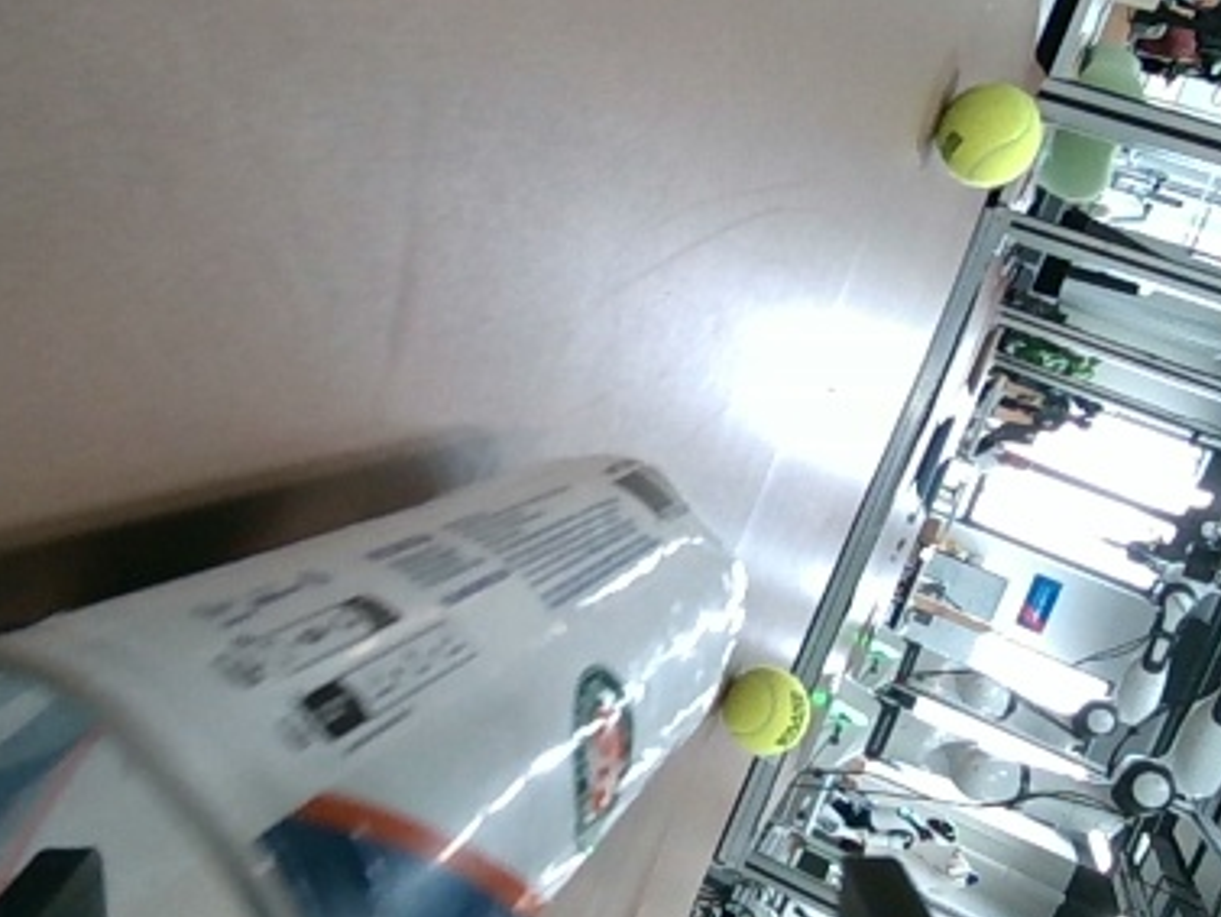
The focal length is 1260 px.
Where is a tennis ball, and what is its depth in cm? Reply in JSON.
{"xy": [989, 131], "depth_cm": 85.4}
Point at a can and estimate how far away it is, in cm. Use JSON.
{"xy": [335, 753], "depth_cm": 14.7}
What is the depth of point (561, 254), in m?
0.306
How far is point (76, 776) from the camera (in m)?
0.176
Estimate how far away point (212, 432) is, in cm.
19.9
